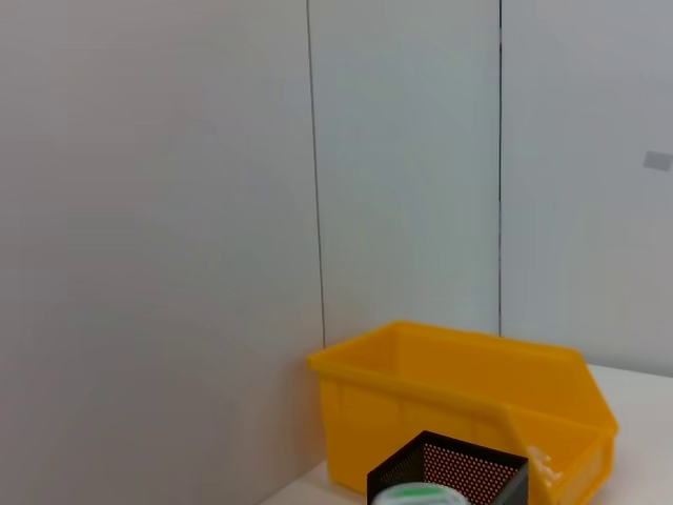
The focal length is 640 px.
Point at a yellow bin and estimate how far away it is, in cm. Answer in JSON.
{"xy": [524, 399], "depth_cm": 56.8}
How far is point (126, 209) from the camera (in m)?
0.43
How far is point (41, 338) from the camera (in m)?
0.39
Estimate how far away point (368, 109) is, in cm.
64.4
